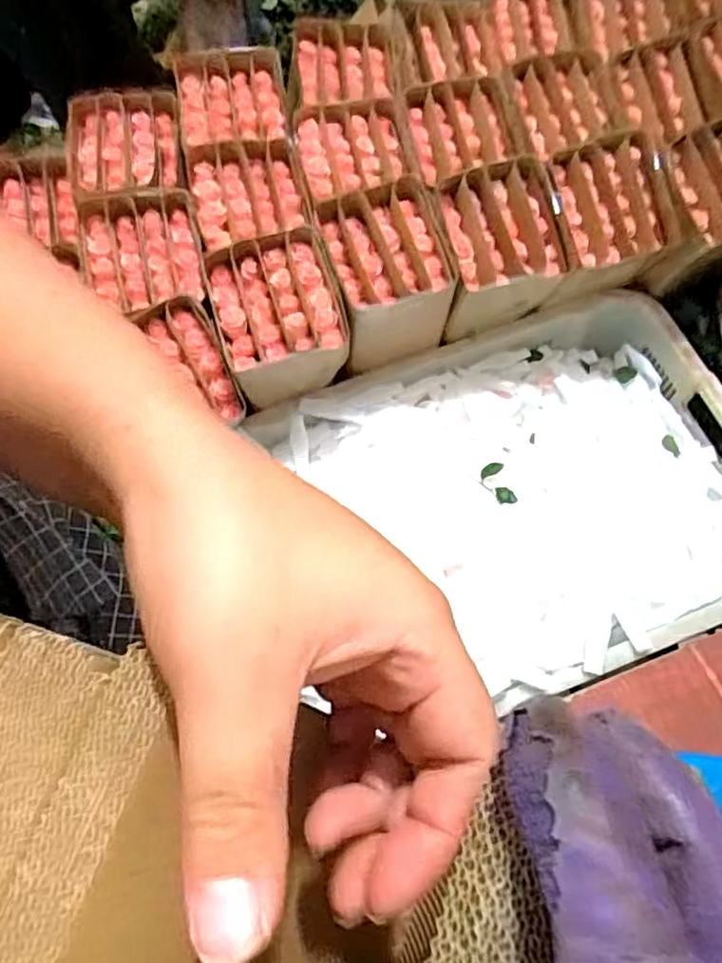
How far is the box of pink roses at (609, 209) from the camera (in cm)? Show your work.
Endpoints: (605, 136), (605, 289)
Physical size ≈ 20.4 cm
Apparent size = 289 - 136 = 153 px
Focal length ≈ 660 px
Distance = focal length * physical size / apparent size = 660 * 20.4 / 153 = 88.0 cm
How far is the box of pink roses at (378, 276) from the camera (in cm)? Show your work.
Endpoints: (373, 189), (408, 357)
Physical size ≈ 22.7 cm
Apparent size = sqrt((408 - 373)^2 + (357 - 189)^2) = 172 px
Distance = focal length * physical size / apparent size = 660 * 22.7 / 172 = 87.1 cm
